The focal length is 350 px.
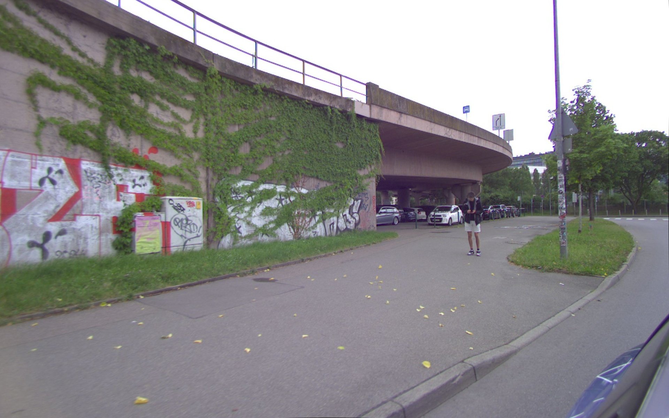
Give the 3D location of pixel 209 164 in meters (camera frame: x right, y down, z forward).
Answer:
(-3.56, -1.16, 10.21)

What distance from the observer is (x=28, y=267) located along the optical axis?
6017 millimetres

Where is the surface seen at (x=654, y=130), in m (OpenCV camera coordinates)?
(50.21, -11.06, 53.55)

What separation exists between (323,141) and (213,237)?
6.28m

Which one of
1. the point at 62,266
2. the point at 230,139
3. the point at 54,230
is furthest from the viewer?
the point at 230,139

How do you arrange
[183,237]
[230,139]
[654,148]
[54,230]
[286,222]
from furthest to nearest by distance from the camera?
[654,148] → [286,222] → [230,139] → [183,237] → [54,230]

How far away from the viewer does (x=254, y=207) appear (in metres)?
11.7

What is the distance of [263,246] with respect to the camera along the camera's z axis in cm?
1018

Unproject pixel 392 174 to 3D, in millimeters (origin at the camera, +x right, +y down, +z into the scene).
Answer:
(4799, -2240, 26657)

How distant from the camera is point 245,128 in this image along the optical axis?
11.4 metres

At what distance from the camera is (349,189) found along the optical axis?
15.8 m

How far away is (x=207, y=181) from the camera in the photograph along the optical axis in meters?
10.2

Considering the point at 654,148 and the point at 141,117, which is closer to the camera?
the point at 141,117

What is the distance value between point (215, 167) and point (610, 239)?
13.7 metres

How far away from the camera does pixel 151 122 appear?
8.79 m

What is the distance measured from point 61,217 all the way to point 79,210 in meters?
0.38

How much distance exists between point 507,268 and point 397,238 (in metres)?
7.16

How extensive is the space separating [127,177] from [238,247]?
322cm

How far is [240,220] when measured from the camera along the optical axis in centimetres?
1121

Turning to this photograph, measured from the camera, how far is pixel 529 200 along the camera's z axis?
68190 mm

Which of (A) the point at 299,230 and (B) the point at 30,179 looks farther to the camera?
(A) the point at 299,230

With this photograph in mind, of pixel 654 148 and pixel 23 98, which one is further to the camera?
pixel 654 148

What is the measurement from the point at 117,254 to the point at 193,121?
4081 mm
